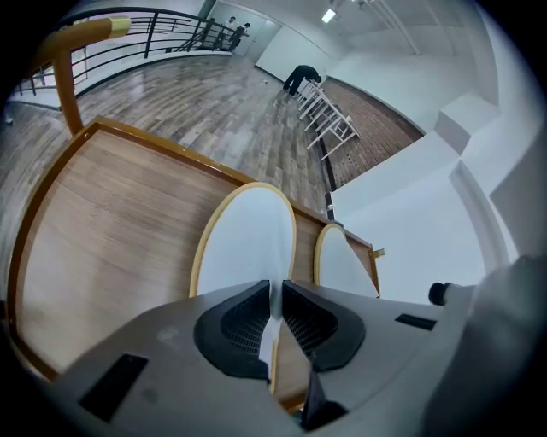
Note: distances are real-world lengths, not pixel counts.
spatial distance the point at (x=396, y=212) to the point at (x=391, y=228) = 17.0 centimetres
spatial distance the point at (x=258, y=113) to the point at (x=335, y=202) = 170.7 centimetres
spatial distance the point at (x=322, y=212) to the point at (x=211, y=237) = 151.2 centimetres
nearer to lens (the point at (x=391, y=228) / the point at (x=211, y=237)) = the point at (x=211, y=237)
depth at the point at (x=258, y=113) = 161.2 centimetres
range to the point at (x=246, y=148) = 117.1 centimetres
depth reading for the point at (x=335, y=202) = 151.3 centimetres
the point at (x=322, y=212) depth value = 149.4 centimetres
